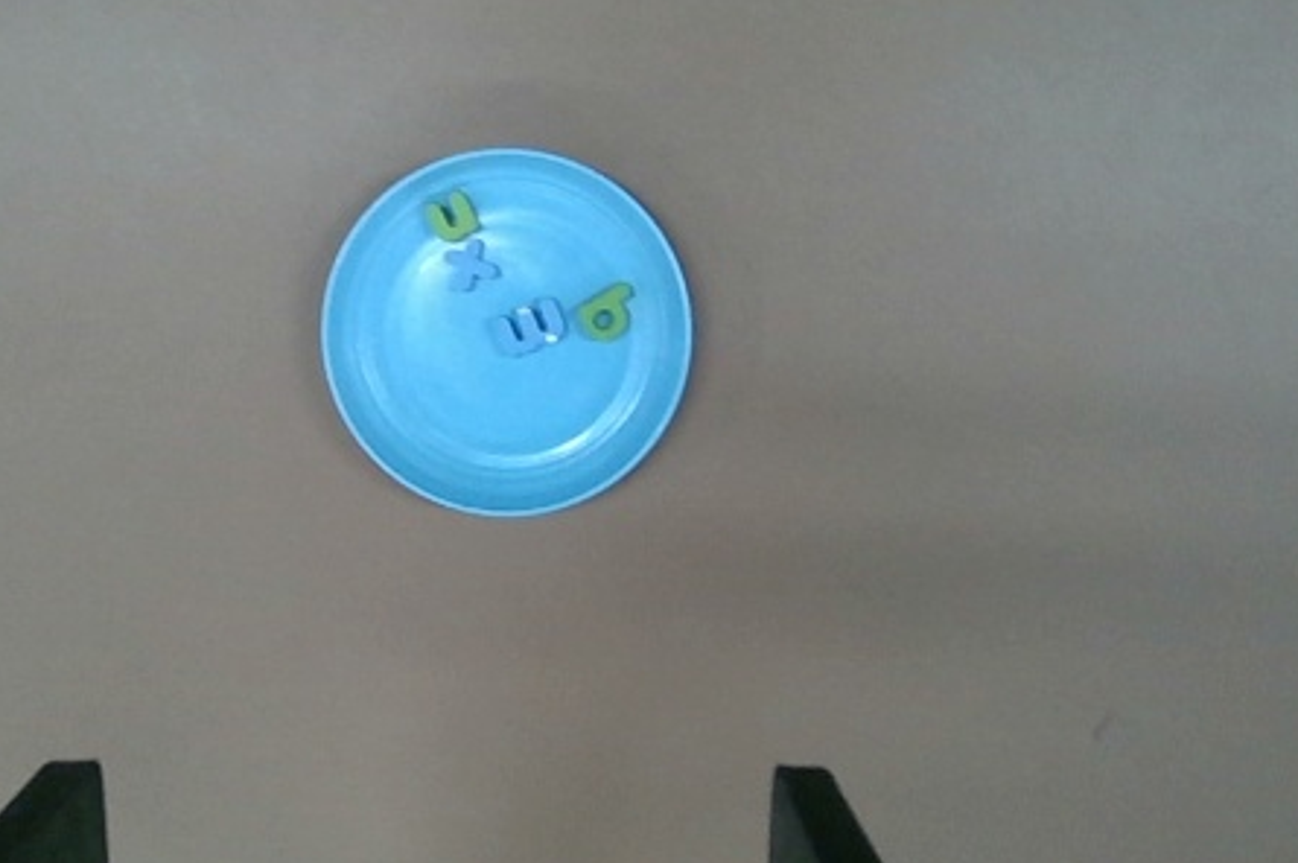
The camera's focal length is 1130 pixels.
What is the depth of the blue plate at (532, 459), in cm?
61.5
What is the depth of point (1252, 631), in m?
0.65
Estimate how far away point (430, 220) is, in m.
0.62
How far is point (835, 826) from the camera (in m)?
0.13
